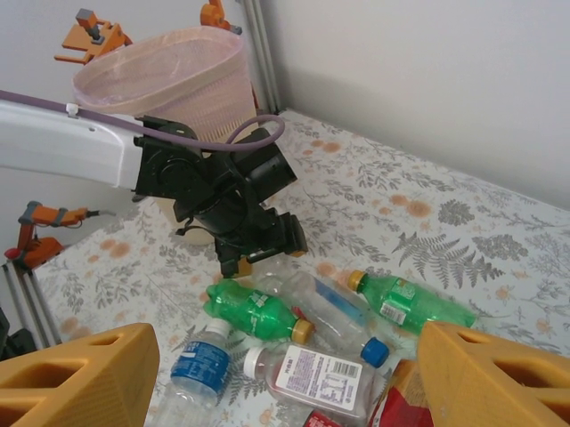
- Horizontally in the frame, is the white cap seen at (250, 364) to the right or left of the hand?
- Left
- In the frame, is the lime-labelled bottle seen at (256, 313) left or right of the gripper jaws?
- Left
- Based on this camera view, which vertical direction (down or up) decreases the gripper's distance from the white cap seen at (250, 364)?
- Down
